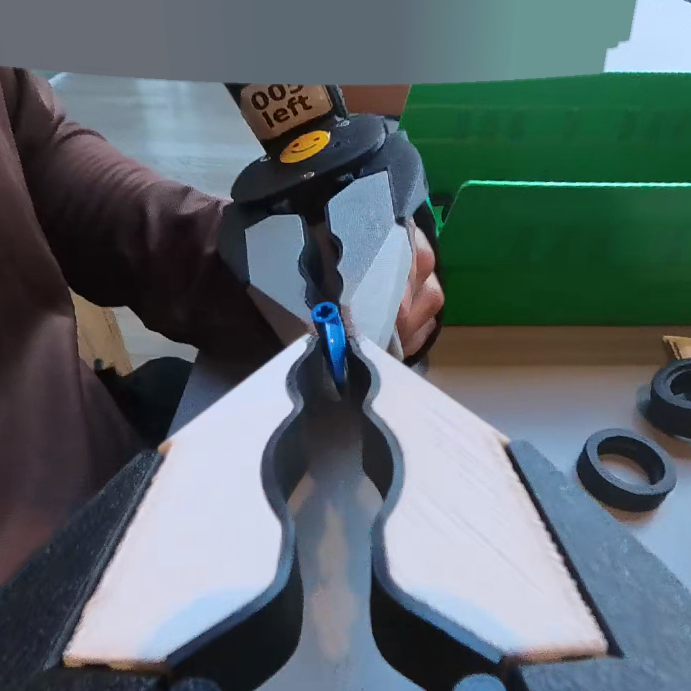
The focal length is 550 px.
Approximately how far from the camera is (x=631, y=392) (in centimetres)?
32.2

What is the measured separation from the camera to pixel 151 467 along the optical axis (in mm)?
90

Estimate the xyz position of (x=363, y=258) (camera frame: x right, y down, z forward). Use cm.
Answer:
(0.6, -2.7, 18.5)

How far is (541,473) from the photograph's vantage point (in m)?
0.089

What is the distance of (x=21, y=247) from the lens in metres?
0.237

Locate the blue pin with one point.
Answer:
(332, 346)

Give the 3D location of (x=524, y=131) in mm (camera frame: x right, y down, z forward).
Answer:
(149, -174, 476)

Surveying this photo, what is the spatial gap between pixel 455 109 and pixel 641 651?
1.528ft

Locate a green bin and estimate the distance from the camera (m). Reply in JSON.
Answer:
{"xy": [675, 240], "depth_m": 0.321}

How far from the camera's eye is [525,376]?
1.088ft

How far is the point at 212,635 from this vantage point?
6.2cm

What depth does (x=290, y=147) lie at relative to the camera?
0.266 metres

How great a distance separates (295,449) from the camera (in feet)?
0.335
